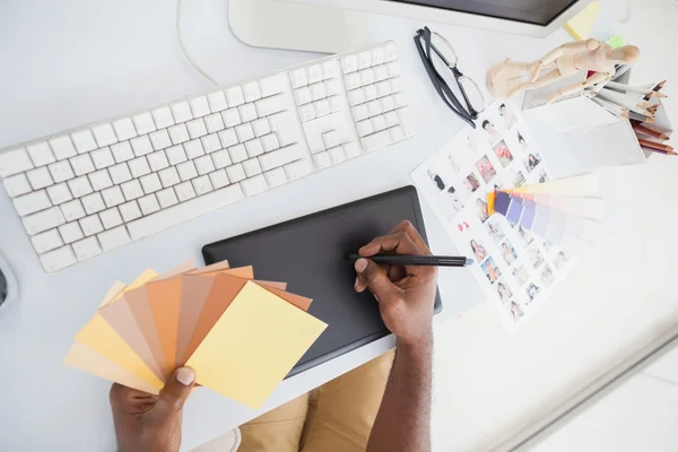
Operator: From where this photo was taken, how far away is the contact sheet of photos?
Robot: roughly 102.0cm
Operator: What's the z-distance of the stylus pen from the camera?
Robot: roughly 82.5cm
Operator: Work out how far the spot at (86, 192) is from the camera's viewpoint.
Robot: roughly 77.3cm
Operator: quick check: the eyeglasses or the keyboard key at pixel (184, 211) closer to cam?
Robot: the keyboard key
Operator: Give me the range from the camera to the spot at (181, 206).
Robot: roughly 81.2cm
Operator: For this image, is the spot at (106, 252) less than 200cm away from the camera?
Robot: yep
